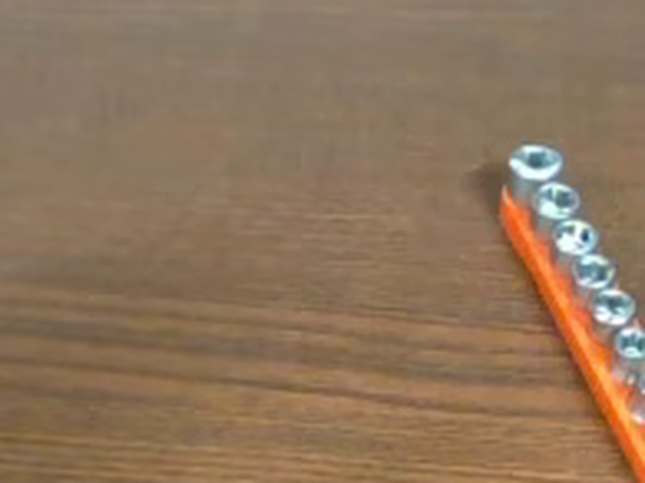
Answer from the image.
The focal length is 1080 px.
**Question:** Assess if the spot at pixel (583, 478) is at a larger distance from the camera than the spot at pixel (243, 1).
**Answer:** no

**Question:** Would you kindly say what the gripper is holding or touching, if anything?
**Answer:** Nothing that can be seen

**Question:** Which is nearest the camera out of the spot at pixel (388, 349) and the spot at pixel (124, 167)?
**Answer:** spot at pixel (388, 349)

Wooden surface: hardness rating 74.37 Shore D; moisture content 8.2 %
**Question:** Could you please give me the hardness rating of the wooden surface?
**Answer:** 74.37 Shore D

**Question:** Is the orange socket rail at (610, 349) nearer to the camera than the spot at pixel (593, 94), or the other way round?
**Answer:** orange socket rail at (610, 349)

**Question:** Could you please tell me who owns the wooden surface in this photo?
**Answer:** I can't tell who owns it from the photo.

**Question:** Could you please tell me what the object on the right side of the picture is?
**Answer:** It is an orange rail holding a row of shiny metal sockets.

